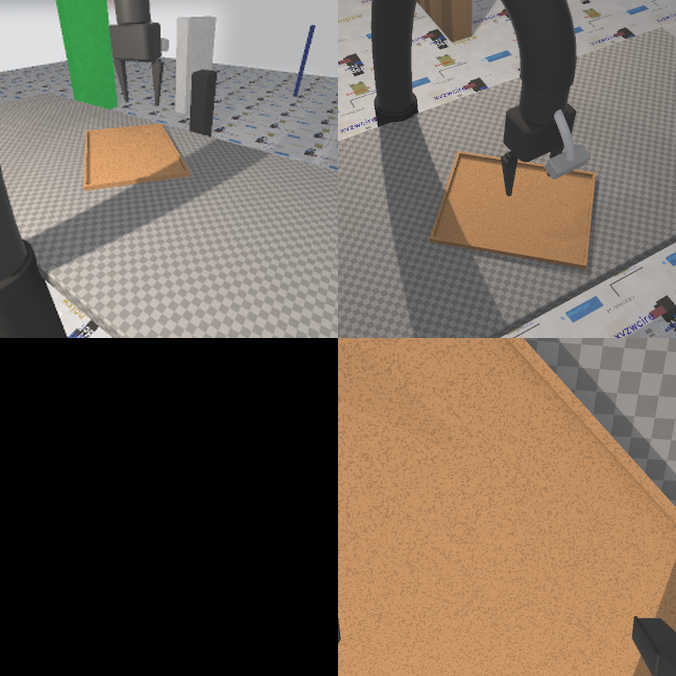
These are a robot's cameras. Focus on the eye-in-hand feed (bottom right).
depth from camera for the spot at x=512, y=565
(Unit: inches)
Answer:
9.1
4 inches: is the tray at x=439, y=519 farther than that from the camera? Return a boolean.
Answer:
True
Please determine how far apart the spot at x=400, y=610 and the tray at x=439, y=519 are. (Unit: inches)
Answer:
2.2
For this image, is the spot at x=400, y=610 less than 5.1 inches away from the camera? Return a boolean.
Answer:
False
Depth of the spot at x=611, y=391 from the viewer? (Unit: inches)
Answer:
8.4
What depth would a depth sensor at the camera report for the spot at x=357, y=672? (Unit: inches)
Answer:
9.5
